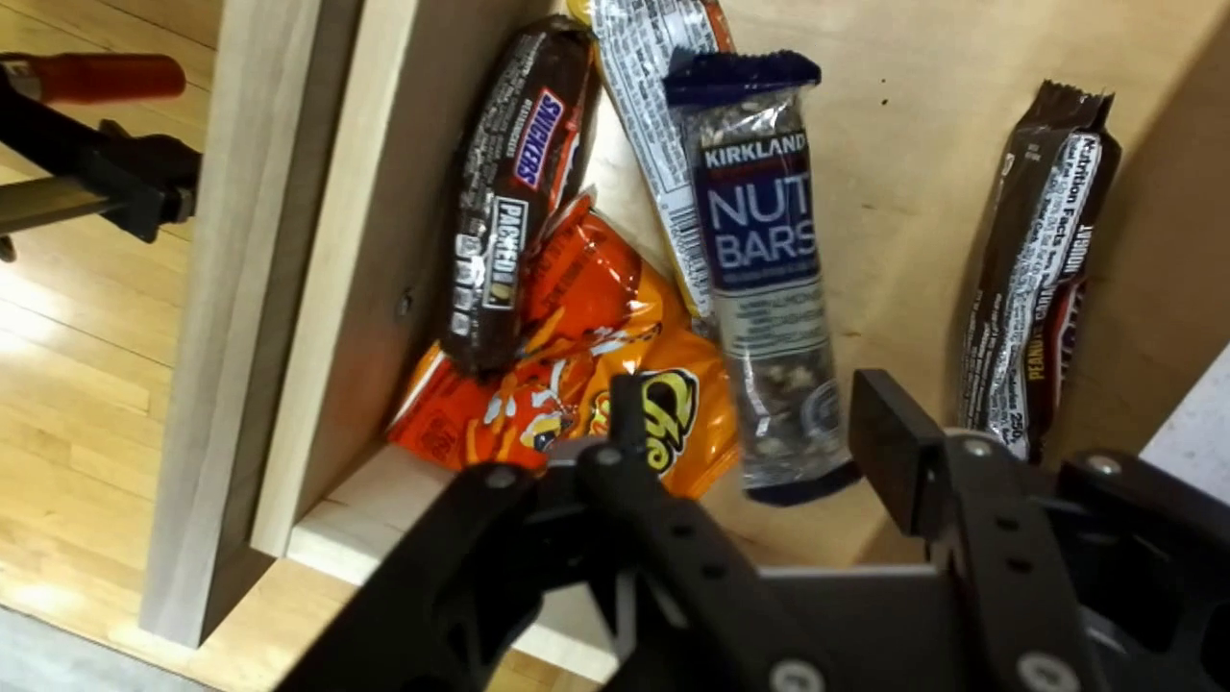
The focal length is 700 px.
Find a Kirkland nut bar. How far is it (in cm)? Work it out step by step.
Pixel: (764, 240)
Edges: (739, 54), (781, 506)
Apparent span = sqrt((781 - 739)**2 + (506 - 54)**2) = 454 px
Physical span ~ 13.8 cm
Depth = focal length * physical span / apparent span = 700 * 13.8 / 454 = 21.3 cm
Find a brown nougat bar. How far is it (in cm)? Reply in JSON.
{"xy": [1042, 260], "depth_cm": 21.7}
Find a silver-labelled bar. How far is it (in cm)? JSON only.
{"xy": [659, 115], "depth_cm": 21.7}
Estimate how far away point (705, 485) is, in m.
0.252
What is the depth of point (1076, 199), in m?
0.209
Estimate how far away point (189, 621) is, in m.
0.216
